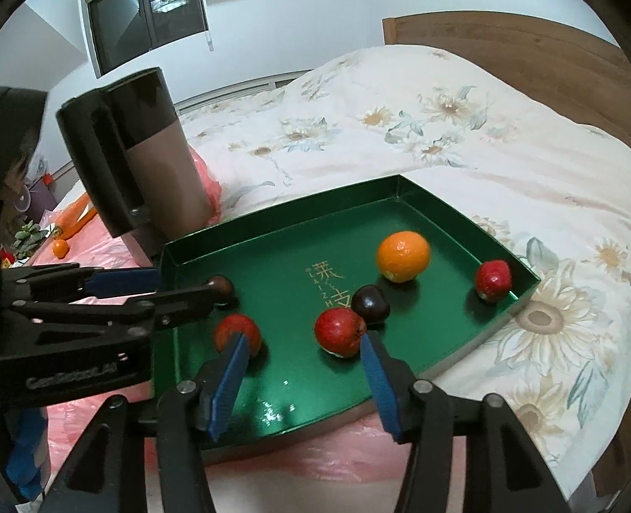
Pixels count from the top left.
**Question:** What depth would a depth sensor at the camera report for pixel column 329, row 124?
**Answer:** 561 mm

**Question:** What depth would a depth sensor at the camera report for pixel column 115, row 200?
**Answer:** 172 mm

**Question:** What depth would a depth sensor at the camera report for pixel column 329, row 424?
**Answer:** 117 mm

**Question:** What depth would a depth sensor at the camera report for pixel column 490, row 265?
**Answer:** 177 mm

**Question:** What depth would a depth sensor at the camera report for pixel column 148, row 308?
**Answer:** 90 mm

